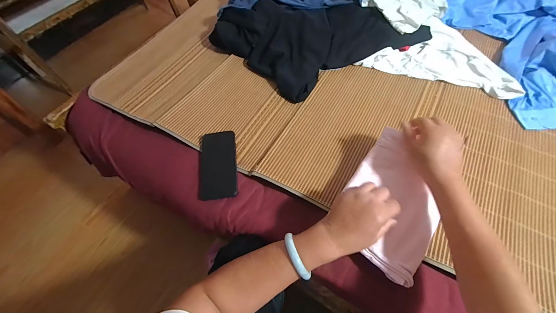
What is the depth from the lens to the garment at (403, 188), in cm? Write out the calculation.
Edge pixels: (366, 156), (413, 284)
True size across the line of sight: about 25.3 cm
Apparent size = sqrt((413 - 366)^2 + (284 - 156)^2) = 136 px
Focal length: about 240 px
Distance from the camera = focal length * true size / apparent size = 240 * 25.3 / 136 = 44.6 cm
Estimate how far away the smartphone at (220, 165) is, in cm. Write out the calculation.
Edge pixels: (214, 132), (217, 199)
True size across the line of sight: about 15.2 cm
Apparent size = sqrt((217 - 214)^2 + (199 - 132)^2) = 67 px
Distance from the camera = focal length * true size / apparent size = 240 * 15.2 / 67 = 54.4 cm
